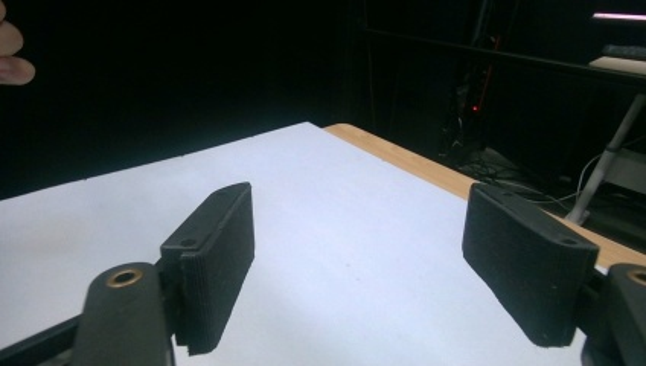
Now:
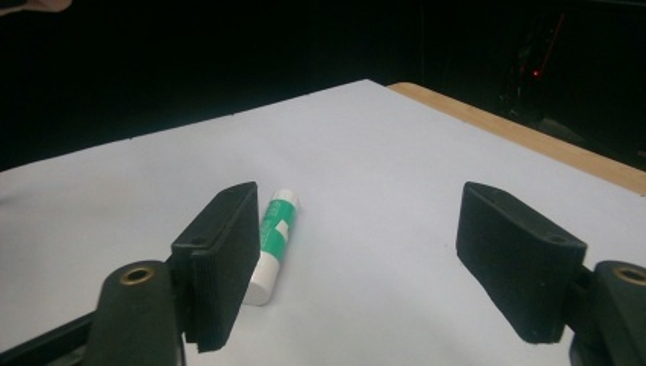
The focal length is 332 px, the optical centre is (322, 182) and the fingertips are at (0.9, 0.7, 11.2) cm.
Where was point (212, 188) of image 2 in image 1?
[161, 225]
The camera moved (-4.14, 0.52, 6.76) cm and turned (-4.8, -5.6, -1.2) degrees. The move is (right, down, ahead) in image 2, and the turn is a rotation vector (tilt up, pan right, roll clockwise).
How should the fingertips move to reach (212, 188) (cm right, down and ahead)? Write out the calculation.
In image 1: (161, 225)
Lens distortion: small, but the shift is too small to rely on once the turn is undone
Estimated depth ≈ 32.0 cm
Right of the camera = (x − centre x) × depth ÷ focal length = (212 − 322) × 32.0 ÷ 332 = -10.6 cm
Down from the camera = (y − centre y) × depth ÷ focal length = (188 − 182) × 32.0 ÷ 332 = 0.6 cm
Offset = (right, down, depth) − fingertips = (-10.6, 0.6, 32.0) − (0.9, 0.7, 11.2) = (-11.5, -0.1, 20.8) cm
Is that point where the fingertips would close? no
